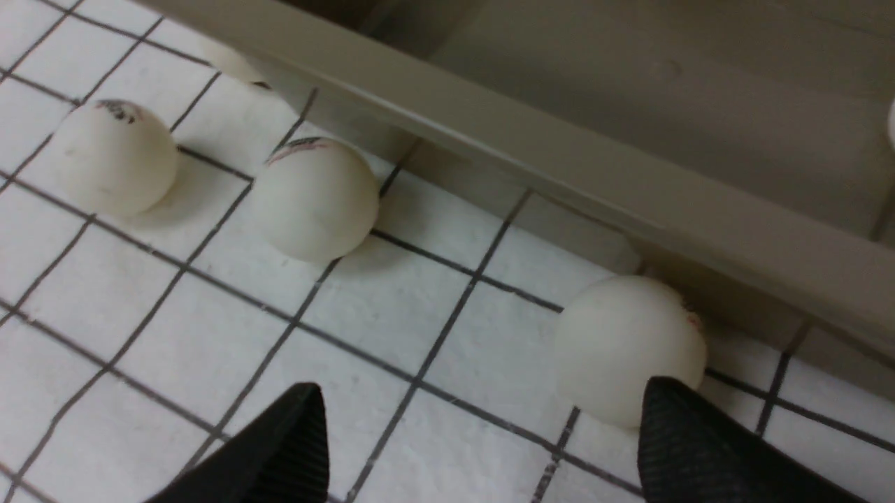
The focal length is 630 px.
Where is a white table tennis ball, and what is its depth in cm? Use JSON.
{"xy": [629, 337], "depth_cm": 15.9}
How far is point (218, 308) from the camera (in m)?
0.213
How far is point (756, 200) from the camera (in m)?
0.110
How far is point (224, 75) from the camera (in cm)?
26.3
